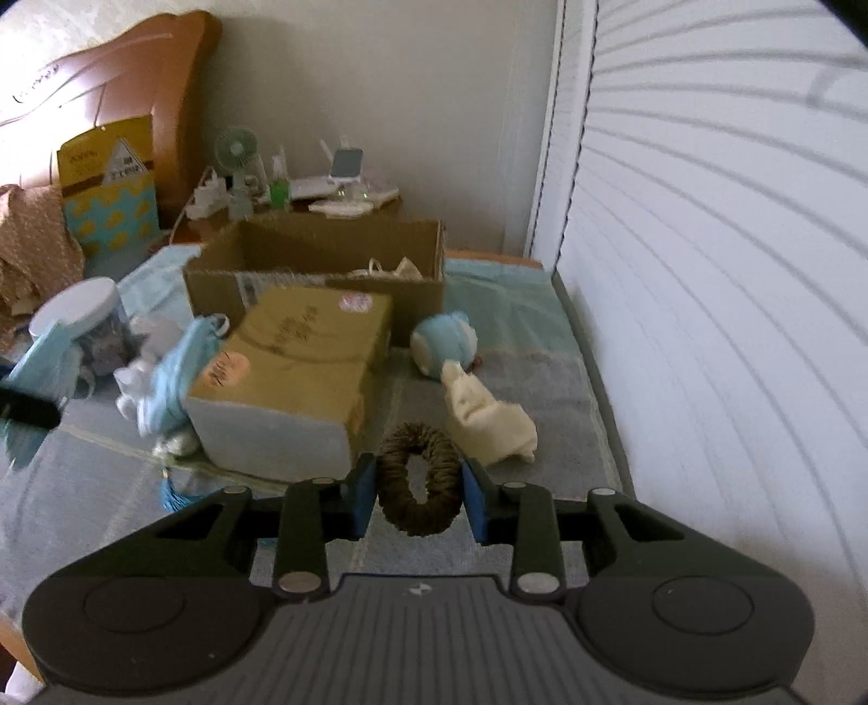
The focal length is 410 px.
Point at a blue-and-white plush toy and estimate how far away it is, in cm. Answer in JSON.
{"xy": [442, 342], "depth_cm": 28.3}
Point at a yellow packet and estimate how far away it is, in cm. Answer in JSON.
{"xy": [106, 158], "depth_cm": 60.8}
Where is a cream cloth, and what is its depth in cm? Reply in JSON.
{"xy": [489, 418], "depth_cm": 22.4}
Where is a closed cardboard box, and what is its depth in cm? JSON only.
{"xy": [296, 375], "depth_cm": 21.1}
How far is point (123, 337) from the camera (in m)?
0.30
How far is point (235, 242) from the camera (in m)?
0.39
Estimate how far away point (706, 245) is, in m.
0.18
